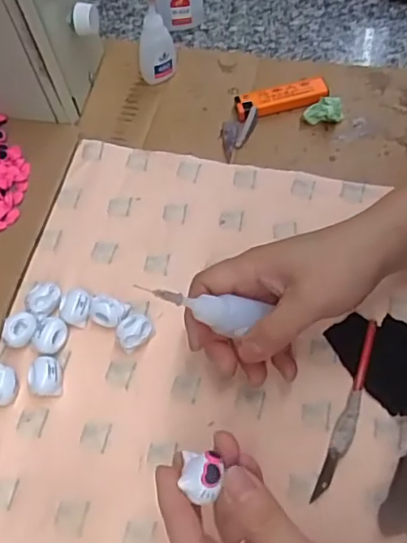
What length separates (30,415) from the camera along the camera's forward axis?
15.17 inches

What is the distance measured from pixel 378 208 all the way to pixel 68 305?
0.22 metres

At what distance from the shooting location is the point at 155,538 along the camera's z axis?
1.119 ft

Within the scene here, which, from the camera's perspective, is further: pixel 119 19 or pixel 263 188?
pixel 119 19

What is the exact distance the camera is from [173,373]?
1.285 feet

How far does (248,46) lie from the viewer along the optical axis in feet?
1.77

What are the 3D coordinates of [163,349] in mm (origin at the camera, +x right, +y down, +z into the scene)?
(-27, 53, 400)

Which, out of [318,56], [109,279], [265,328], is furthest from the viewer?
[318,56]

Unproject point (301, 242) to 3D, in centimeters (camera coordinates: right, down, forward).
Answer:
(5.9, -1.7, 34.3)

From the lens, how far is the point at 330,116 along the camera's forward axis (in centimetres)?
47.0

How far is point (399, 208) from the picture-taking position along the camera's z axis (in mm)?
349

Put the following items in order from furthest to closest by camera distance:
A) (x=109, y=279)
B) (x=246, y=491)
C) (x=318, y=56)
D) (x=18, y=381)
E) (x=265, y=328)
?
(x=318, y=56), (x=109, y=279), (x=18, y=381), (x=265, y=328), (x=246, y=491)

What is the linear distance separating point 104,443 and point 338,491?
0.478 feet

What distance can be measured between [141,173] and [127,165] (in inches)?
0.59

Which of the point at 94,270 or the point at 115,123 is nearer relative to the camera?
the point at 94,270

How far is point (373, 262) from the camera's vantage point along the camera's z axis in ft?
1.09

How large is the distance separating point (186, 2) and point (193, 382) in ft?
1.17

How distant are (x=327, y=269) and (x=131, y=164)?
21.3 cm

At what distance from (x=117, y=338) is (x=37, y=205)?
5.41 inches

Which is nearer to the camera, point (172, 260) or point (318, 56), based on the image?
point (172, 260)

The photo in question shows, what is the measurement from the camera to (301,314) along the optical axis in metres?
0.33

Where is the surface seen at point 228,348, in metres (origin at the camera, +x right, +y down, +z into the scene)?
(0.016, 0.048, 0.363)

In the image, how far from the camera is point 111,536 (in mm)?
345
